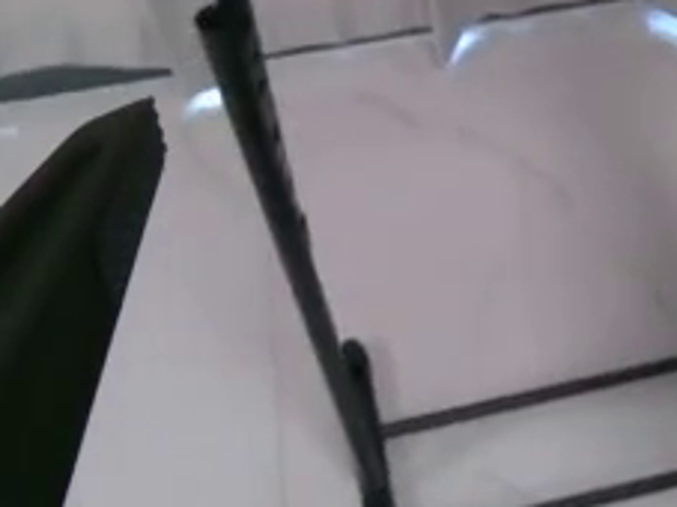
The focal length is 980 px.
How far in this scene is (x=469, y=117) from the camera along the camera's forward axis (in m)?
1.527

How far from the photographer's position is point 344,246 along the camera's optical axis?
4.650ft

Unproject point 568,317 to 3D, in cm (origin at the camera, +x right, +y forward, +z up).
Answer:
(31.4, 129.2, -8.6)

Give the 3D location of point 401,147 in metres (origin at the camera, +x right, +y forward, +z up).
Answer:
(0.104, 1.513, 0.168)

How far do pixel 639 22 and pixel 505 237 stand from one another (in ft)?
1.674

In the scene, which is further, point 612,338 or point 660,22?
point 660,22

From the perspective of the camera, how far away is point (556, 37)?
5.268 ft

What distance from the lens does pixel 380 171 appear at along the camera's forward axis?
1491 millimetres

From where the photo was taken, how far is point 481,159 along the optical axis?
1474 millimetres

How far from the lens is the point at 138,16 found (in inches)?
61.95

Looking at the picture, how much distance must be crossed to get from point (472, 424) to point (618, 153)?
501 millimetres

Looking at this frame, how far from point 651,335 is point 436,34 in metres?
0.625

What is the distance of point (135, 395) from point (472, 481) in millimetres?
456

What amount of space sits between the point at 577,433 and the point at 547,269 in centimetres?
24.9

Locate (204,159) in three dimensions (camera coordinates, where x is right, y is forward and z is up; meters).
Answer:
(-0.204, 1.552, 0.152)

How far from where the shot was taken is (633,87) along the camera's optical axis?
1.517 m

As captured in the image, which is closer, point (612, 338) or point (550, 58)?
point (612, 338)

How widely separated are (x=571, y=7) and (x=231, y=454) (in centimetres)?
94.2

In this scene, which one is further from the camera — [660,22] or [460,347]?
[660,22]

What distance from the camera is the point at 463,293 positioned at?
1339mm

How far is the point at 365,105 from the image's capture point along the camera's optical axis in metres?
1.575
